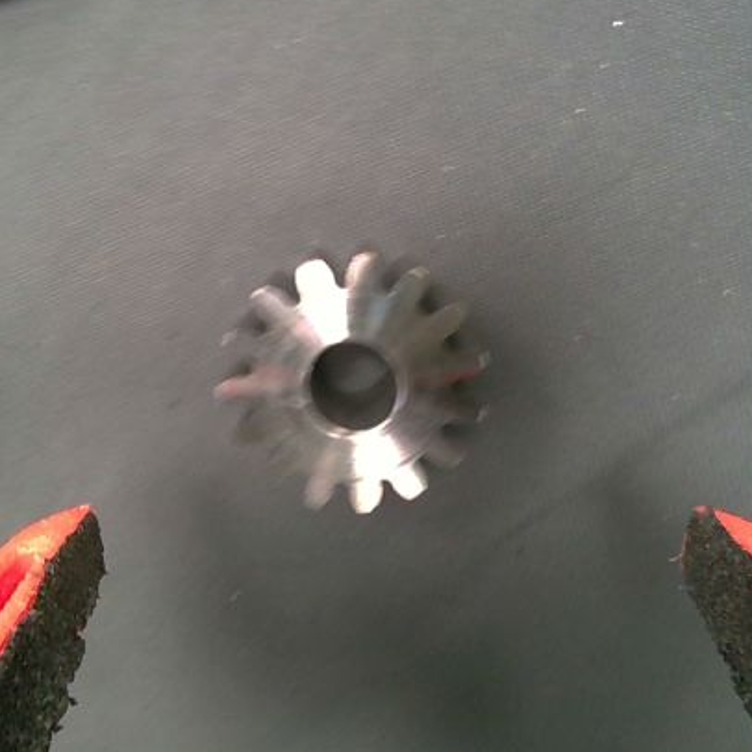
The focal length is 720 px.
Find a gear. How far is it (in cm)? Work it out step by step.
Position in the image: (349, 386)
Endpoints: (266, 287), (447, 468)
Span in the image = sqrt((447 - 266)^2 + (468 - 287)^2) = 256 px
Actual span ≈ 4.2 cm
Depth = focal length * actual span / span in the image = 720 * 4.2 / 256 = 11.8 cm
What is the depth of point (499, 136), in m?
0.125
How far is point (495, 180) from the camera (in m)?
0.127
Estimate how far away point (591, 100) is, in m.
0.124
